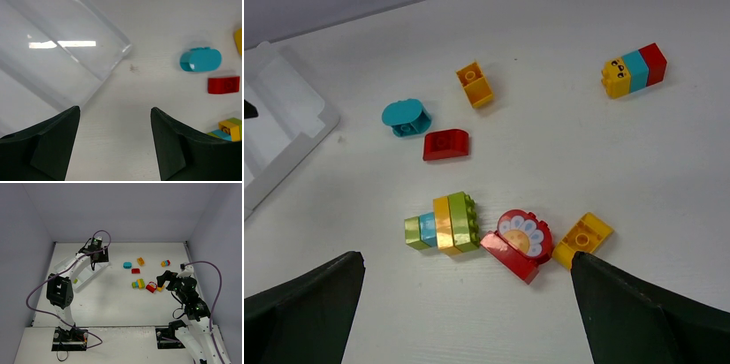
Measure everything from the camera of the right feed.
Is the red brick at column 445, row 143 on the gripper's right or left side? left
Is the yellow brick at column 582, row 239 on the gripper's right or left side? right
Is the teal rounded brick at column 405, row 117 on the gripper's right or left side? left
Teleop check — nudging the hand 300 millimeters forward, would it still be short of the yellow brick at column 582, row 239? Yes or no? no
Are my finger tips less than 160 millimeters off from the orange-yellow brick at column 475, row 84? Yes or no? no
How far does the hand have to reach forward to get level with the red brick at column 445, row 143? 277 millimeters
